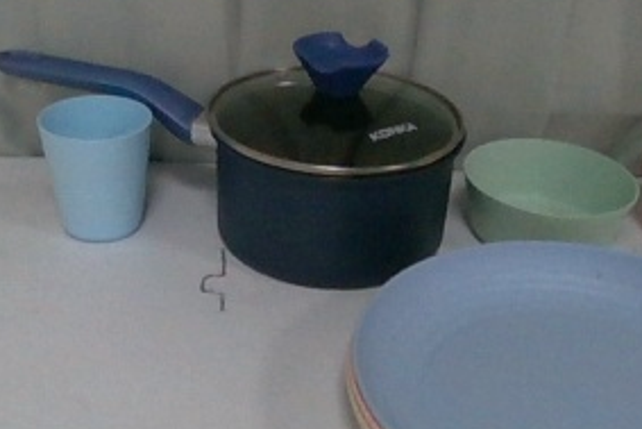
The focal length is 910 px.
(1) Moving the light blue cup horizontally to reach the green bowl at (536, 187): right or left? Return JSON.
Solution: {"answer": "right"}
(2) Is the 10 centimetres finger gap too small to fit the light blue cup? Return JSON.
Solution: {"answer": false}
